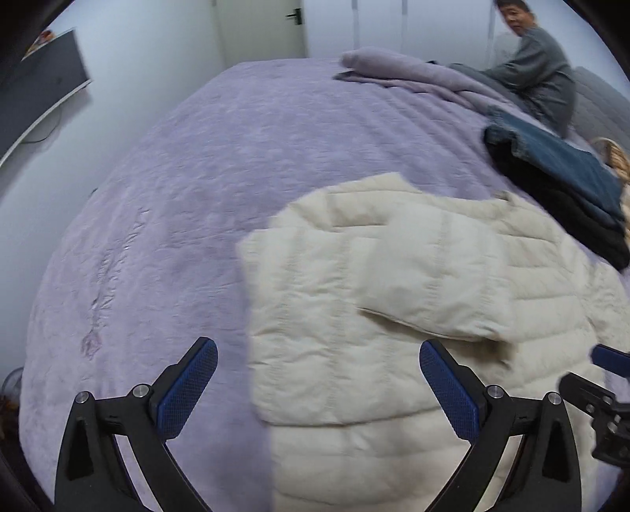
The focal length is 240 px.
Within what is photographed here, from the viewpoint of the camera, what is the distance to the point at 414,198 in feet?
0.80

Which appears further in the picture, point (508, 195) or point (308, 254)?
point (508, 195)

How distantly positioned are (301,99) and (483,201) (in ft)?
1.63

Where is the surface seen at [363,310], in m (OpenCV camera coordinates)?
(0.039, 0.035, 0.195)

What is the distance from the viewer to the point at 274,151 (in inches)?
14.49

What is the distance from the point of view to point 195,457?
147 mm

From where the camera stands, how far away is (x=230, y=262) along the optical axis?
24.9 cm

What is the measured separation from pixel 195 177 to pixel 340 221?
0.27 m

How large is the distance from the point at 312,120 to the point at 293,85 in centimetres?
31.0

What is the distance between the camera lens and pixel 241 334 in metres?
0.21

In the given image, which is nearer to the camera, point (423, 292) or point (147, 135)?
point (423, 292)

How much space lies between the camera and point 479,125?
17.79 inches

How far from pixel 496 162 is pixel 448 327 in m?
0.37

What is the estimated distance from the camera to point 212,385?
0.605 ft

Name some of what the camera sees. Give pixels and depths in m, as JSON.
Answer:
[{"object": "lilac bed cover", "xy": [165, 221], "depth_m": 0.291}]

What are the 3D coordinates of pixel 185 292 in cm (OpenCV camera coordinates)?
(-14.0, 2.6, 23.1)

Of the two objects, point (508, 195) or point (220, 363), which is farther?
point (508, 195)

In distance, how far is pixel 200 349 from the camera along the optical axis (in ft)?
0.31
